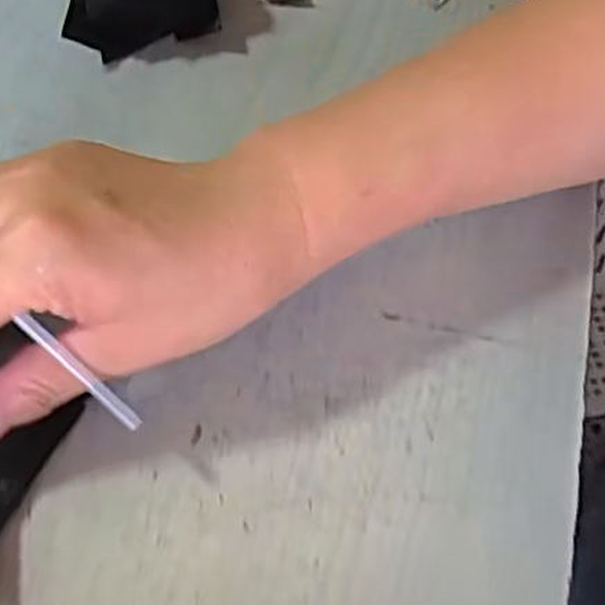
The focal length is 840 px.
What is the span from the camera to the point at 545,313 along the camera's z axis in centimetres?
33.7

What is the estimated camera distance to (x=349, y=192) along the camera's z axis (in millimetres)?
272

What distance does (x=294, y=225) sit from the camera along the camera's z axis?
26.8cm

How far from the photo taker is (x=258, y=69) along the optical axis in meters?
0.39

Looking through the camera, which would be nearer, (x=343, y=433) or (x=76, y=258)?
(x=76, y=258)

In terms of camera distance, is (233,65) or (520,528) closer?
(520,528)

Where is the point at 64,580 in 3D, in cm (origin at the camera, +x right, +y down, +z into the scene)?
(-7.4, 8.5, 27.0)

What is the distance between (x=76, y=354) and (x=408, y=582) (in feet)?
0.41

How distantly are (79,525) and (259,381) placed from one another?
0.08m

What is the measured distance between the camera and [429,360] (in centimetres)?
32.1

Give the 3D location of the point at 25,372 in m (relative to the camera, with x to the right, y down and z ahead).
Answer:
(-0.086, 0.022, 0.259)

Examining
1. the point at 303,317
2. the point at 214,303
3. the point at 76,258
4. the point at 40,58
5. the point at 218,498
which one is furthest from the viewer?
the point at 40,58

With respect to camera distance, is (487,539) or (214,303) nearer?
(214,303)

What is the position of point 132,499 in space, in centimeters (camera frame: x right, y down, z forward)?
(-5.6, 6.3, 28.4)

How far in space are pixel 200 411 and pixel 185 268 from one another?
0.07m

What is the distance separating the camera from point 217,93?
14.80 inches

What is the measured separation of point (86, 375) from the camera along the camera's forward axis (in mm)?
262

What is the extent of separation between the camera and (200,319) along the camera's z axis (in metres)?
0.26

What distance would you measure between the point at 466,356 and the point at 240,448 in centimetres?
9.1

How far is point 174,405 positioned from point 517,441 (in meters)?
0.12

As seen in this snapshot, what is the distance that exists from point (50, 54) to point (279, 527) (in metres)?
0.24

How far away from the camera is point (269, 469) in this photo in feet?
0.97

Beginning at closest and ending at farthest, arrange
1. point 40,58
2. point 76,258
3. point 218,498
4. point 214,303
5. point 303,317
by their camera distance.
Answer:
point 76,258
point 214,303
point 218,498
point 303,317
point 40,58
